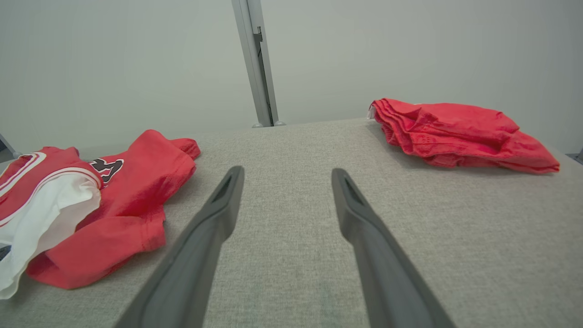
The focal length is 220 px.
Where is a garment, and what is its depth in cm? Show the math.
Position in the image: (118, 200)
Opposite edges: (77, 287), (165, 138)
Size in the image = √((165 - 77)² + (287 - 138)²) = 173 px
True size ≈ 15.8 cm
Distance = focal length × true size / size in the image = 220 × 15.8 / 173 = 20.1 cm
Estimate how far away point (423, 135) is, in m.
0.224
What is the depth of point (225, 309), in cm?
14.6
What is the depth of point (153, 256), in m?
0.184
